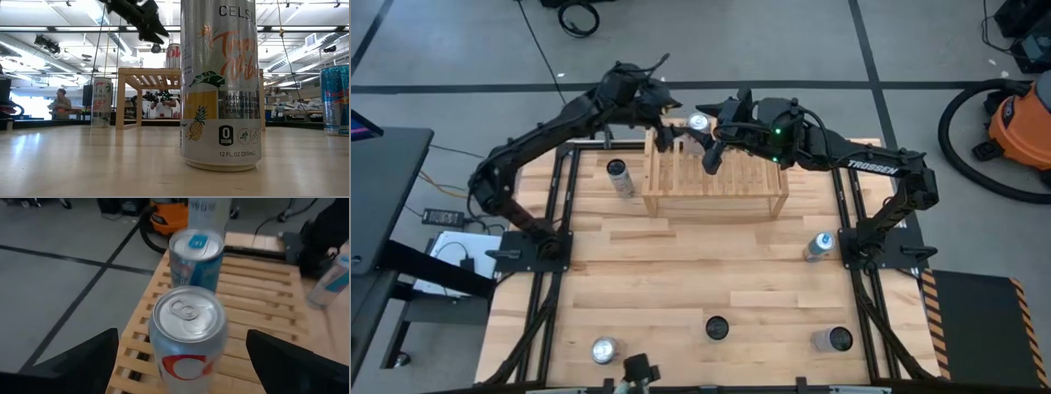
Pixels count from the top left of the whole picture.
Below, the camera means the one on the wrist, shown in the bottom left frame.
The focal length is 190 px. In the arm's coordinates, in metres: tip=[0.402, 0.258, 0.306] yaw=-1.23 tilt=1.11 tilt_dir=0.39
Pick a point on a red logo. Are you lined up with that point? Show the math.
Red logo: at (172, 364)
Spot straight below the gripper: (189, 369)
Gap right in the picture ~ -0.012 m
Gap up in the picture ~ 0.005 m
Picture right, in the arm's axes = (cos(yaw), sin(yaw)) = (cos(-1.23), sin(-1.23)) = (0.334, -0.942)
Picture up, in the arm's axes = (-sin(yaw), cos(yaw)) = (0.942, 0.334)
Move = gap right * picture right + gap up * picture up = -0.012 * (0.334, -0.942) + 0.005 * (0.942, 0.334) = (0.001, 0.013) m
Goal = tip + move = (0.402, 0.258) + (0.001, 0.013) = (0.403, 0.271) m
Length of the move = sqrt(0.001**2 + 0.013**2) = 0.013 m
Lined up (within 0.02 m)? 0.013 < 0.02, so yes
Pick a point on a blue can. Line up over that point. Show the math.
Blue can: at (197, 257)
Spot straight below the gripper: (189, 369)
Gap right in the picture ~ 0.013 m
Gap up in the picture ~ 0.085 m
Picture right, in the arm's axes = (cos(yaw), sin(yaw)) = (cos(-1.23), sin(-1.23)) = (0.334, -0.942)
Picture up, in the arm's axes = (-sin(yaw), cos(yaw)) = (0.942, 0.334)
Move = gap right * picture right + gap up * picture up = 0.013 * (0.334, -0.942) + 0.085 * (0.942, 0.334) = (0.084, 0.016) m
Goal = tip + move = (0.402, 0.258) + (0.084, 0.016) = (0.486, 0.274) m
Length of the move = sqrt(0.084**2 + 0.016**2) = 0.086 m
Lined up before moving (within 0.02 m)? 0.086 >= 0.02, so no
